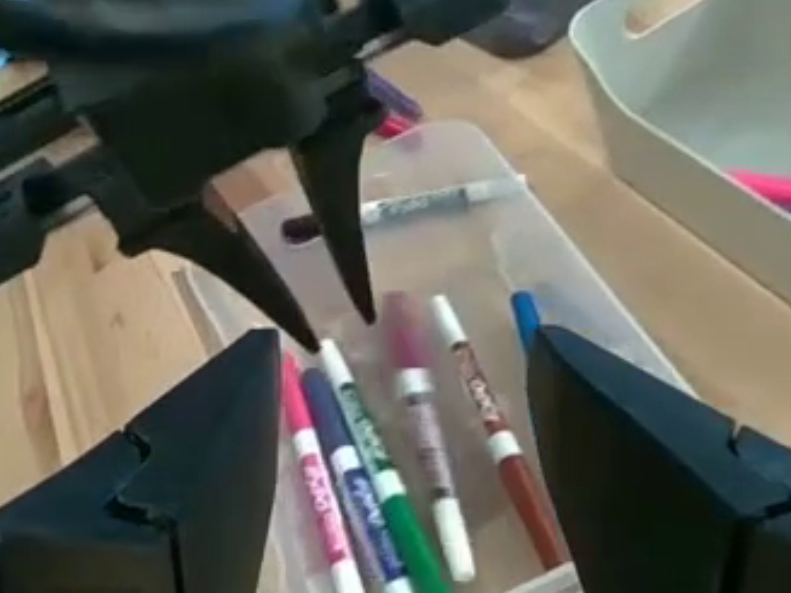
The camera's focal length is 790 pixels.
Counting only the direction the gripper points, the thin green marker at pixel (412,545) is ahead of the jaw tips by 5 inches.
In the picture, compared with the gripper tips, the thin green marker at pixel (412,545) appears lower.
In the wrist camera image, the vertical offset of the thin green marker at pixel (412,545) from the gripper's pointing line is 6 inches down.
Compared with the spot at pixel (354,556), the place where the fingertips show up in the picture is higher.
